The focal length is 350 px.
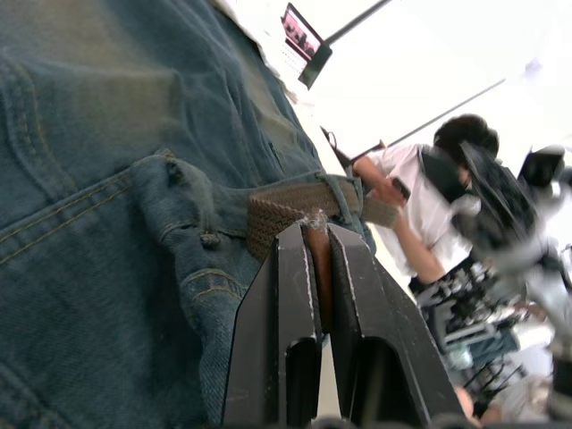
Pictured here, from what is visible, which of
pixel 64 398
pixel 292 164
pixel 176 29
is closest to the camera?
pixel 64 398

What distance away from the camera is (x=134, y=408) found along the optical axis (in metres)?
0.12

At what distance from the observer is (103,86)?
18.3cm

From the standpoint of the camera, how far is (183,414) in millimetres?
136

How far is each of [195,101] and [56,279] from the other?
0.565 ft

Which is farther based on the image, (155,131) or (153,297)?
(155,131)

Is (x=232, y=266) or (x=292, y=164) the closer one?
(x=232, y=266)

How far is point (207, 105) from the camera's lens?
0.887 ft

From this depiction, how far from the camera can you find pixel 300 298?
67 millimetres

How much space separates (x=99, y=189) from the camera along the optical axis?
5.79 inches

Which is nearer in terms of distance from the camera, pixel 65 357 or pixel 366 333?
pixel 366 333

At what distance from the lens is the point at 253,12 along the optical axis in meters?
0.48

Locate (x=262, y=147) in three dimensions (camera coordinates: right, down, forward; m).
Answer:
(-0.022, -0.061, 0.330)

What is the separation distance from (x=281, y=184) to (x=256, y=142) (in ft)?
0.21

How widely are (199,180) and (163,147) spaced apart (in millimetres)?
41

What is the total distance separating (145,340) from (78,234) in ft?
0.15

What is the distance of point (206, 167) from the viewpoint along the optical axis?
23.4cm

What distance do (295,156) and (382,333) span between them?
1.183 feet

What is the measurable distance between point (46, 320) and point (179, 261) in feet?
0.16

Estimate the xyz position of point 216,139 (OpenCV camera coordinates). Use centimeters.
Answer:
(-5.1, -5.4, 26.2)

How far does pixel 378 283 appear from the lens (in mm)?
70

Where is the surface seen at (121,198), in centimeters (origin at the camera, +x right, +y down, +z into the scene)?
(-7.1, -0.6, 15.2)

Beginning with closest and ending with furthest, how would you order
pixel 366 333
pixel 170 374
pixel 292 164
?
pixel 366 333 → pixel 170 374 → pixel 292 164
